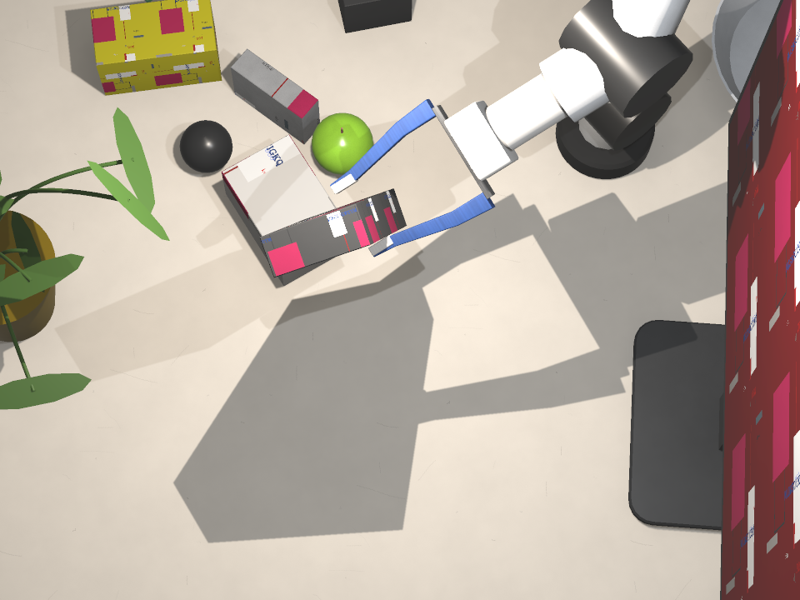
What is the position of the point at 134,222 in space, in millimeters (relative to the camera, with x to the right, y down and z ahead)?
(-286, -83, 2047)

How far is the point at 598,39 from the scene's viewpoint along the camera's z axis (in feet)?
5.362

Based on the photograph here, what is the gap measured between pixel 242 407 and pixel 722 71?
636 millimetres

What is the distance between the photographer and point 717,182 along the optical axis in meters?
2.070

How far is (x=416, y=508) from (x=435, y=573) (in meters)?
0.070

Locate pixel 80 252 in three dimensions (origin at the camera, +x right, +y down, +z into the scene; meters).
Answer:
(-0.342, -0.050, 2.035)

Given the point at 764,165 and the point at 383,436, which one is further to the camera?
the point at 383,436

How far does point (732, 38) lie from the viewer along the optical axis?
2122mm

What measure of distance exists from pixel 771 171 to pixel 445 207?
444 mm

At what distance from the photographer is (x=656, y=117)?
1.992m

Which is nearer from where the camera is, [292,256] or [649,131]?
[292,256]

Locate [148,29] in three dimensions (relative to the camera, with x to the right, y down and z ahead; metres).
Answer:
(-0.269, -0.290, 2.036)

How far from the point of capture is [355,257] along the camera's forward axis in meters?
2.038

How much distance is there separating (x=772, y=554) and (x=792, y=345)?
17.7 centimetres

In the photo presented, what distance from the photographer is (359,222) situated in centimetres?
164.6

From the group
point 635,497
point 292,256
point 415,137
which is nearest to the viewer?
point 292,256

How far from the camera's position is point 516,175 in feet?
6.793

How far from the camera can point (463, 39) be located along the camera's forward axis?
2123 mm

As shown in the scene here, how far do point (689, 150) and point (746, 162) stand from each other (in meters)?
0.226

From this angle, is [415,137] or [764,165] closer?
[764,165]

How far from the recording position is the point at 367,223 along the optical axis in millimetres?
1664

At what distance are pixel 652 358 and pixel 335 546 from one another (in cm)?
38.6

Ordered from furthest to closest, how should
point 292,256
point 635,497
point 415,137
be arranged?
point 415,137, point 635,497, point 292,256
